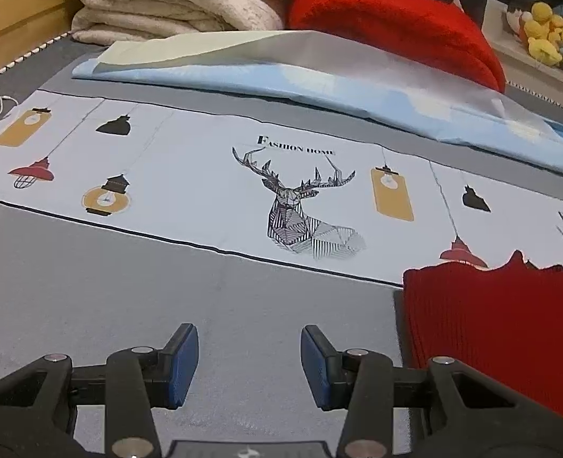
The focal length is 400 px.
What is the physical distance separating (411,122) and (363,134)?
14.3cm

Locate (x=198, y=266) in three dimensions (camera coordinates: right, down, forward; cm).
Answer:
(-8.8, 4.0, 41.8)

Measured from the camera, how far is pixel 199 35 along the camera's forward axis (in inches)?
30.40

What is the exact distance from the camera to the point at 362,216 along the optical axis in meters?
0.530

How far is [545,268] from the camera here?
0.496 metres

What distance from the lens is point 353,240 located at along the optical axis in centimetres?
49.1

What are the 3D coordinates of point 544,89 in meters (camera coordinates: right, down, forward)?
(1.065, -0.558, 1.266)

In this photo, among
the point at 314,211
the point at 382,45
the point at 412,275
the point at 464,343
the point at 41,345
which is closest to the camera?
the point at 41,345

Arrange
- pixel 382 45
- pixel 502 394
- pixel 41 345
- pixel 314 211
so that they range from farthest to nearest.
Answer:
1. pixel 382 45
2. pixel 314 211
3. pixel 41 345
4. pixel 502 394

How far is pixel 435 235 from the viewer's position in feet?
1.743

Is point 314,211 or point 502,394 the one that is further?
point 314,211

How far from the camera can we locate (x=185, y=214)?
1.554 feet

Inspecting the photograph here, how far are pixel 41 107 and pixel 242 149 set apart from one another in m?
0.395

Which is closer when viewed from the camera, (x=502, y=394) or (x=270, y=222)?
(x=502, y=394)

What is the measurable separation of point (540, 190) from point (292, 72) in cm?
58.5

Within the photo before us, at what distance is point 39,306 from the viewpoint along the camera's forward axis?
337mm

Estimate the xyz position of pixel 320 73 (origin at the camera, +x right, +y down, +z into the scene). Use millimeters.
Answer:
(86, -333, 808)

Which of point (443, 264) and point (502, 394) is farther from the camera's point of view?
point (443, 264)

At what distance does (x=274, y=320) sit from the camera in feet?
1.261

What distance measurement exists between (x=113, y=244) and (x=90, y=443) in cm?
23.0

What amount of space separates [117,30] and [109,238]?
68.6cm

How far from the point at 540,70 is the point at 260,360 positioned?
1.547 m

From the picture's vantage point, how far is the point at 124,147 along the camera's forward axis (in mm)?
558
